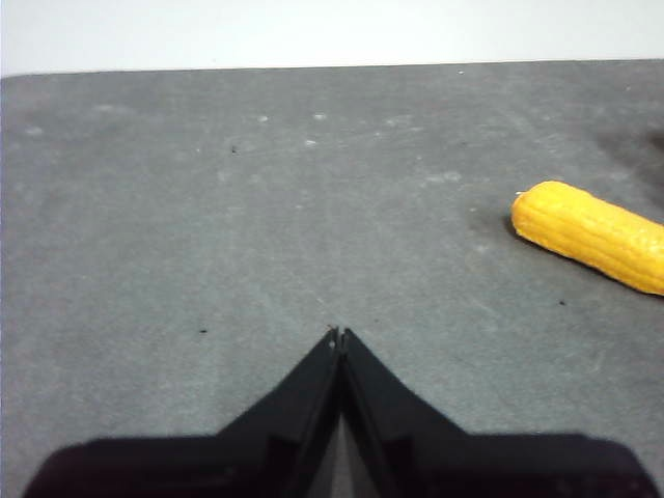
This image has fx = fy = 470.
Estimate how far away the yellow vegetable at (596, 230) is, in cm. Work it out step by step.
Real size ≈ 4.3 cm
Edges: (582, 263), (608, 203)
Size in pixels = √((608 − 582)² + (263 − 203)²) = 65 px
Depth = focal length × real size / size in pixels = 470 × 4.3 / 65 = 31.1 cm
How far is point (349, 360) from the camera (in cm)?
10.9
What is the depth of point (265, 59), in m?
0.658
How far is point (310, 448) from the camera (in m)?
0.084
